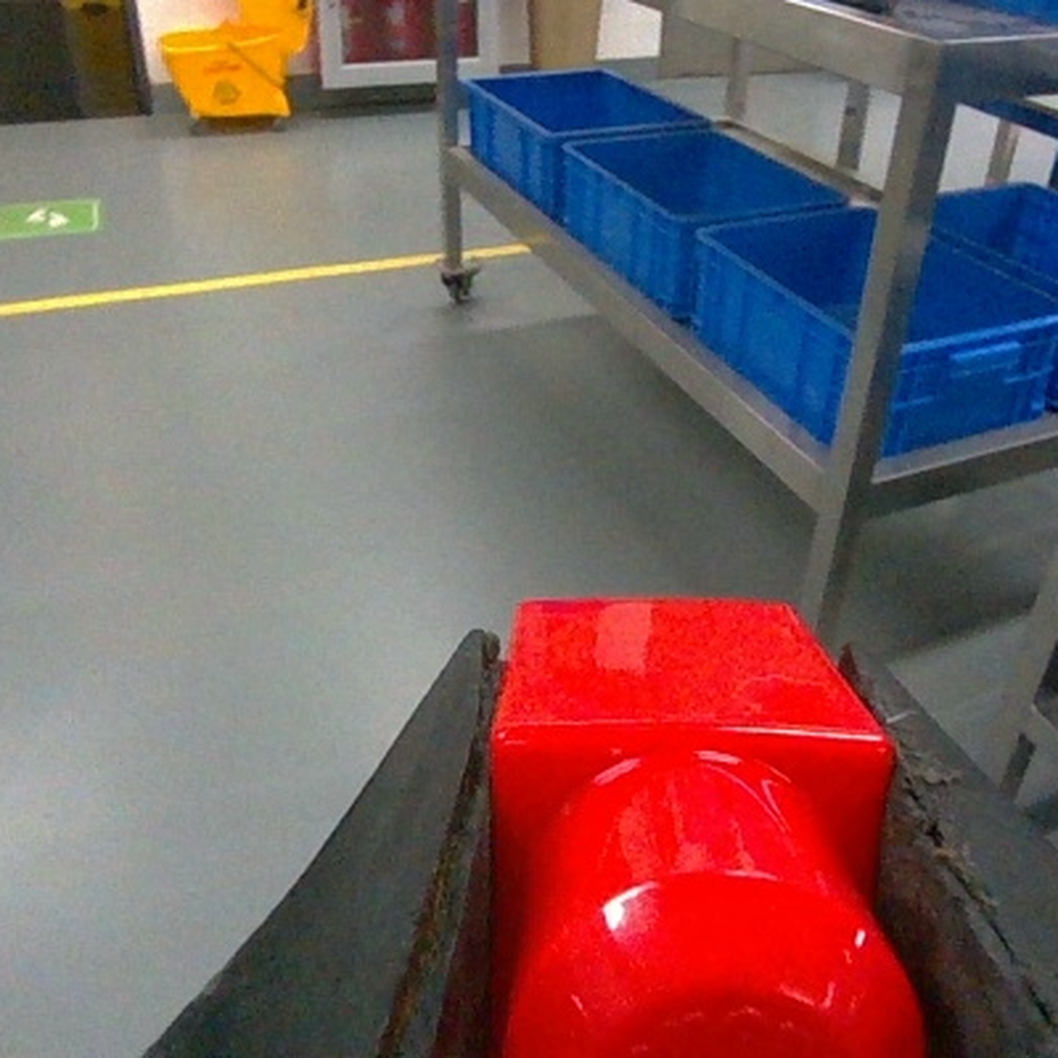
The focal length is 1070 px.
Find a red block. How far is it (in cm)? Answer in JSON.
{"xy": [691, 768], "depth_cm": 8.1}
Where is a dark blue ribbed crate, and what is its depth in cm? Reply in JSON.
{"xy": [956, 342], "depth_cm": 125.5}
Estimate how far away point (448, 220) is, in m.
2.49
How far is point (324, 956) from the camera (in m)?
0.06
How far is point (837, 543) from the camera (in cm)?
128.1
